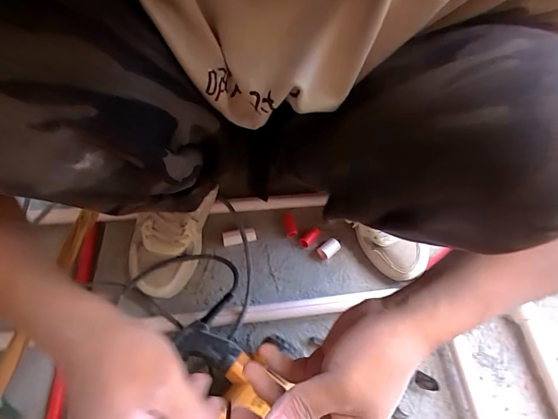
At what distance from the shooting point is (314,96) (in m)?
0.240

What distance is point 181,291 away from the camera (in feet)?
1.887

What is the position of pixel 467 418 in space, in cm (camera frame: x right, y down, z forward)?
(27.3, 30.1, 50.2)

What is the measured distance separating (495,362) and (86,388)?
0.582 m

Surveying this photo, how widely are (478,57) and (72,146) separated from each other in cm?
22.2

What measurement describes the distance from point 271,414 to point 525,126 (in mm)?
224

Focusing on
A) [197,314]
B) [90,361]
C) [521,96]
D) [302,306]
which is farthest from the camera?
[302,306]

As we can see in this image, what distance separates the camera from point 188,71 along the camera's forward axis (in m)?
0.237

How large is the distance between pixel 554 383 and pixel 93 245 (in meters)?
0.778

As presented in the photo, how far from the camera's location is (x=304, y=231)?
639 millimetres

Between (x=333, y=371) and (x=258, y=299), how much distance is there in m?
0.356

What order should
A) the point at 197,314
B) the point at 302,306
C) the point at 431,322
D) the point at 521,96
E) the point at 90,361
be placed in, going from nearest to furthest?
the point at 521,96, the point at 90,361, the point at 431,322, the point at 197,314, the point at 302,306

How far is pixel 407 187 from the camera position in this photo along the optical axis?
0.218 meters

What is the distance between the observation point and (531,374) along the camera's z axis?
21.14 inches

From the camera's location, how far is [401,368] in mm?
238

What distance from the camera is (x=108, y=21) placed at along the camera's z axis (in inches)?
7.22

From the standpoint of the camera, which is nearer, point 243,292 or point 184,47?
point 184,47

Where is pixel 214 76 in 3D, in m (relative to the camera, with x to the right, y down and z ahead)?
(-0.047, -0.096, 0.252)

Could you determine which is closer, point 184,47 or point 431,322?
point 184,47

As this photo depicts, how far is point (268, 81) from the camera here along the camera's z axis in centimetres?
24.4

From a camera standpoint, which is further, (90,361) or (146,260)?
(146,260)

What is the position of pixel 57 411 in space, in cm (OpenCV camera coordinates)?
(-31.3, 28.5, 49.1)
